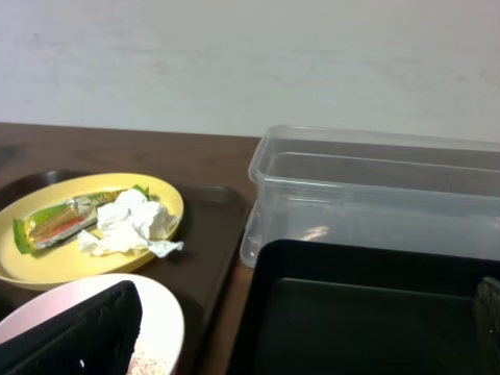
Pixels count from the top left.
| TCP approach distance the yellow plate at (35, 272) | 0.17 m |
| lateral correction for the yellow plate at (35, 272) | left |
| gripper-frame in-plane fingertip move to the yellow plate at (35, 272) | 0.24 m left / 0.13 m down |
